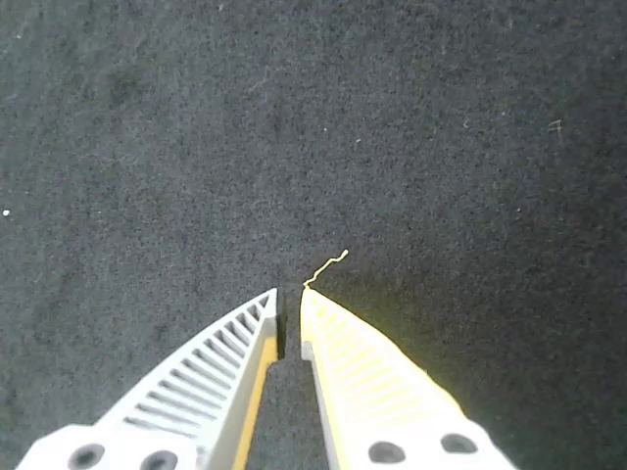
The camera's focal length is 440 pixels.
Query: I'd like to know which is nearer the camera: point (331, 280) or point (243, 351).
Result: Point (243, 351).
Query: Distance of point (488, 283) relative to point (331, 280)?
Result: 1.7 in.
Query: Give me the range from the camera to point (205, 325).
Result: 5.5 in.
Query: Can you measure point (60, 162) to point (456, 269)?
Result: 5.3 in.
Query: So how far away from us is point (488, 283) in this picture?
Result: 4.9 in.
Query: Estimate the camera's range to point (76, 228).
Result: 6.0 in.
